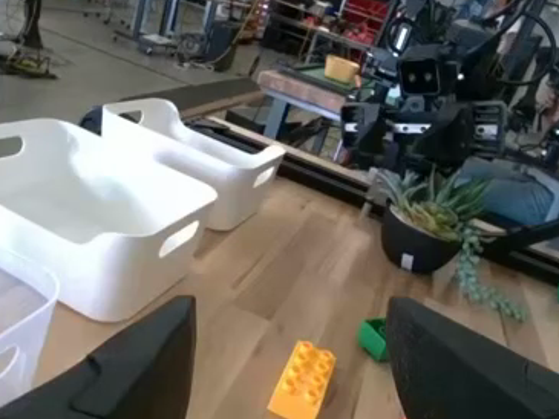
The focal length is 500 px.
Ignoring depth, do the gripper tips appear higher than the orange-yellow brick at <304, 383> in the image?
yes
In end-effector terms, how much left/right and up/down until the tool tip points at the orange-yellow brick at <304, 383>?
right by 2.2 centimeters, then down by 15.2 centimeters
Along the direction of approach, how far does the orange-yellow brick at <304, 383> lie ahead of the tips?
~18.4 centimeters
